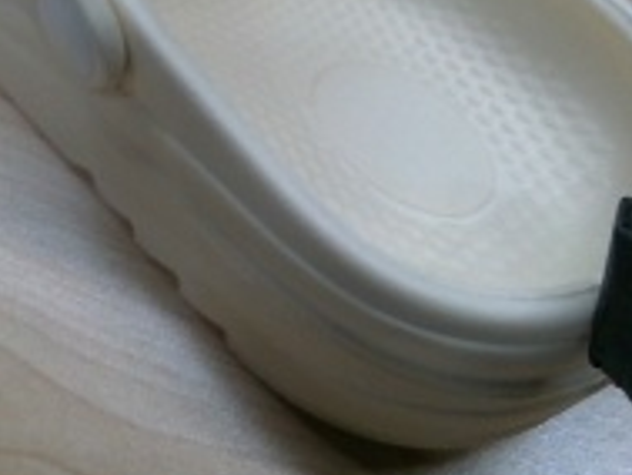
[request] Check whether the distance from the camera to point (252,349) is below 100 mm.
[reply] nope
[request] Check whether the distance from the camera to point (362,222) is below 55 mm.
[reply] nope
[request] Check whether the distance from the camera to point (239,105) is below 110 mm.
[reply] nope
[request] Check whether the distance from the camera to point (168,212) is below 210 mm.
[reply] yep
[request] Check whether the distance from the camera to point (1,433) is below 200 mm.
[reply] yep
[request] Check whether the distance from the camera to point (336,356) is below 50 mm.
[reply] nope
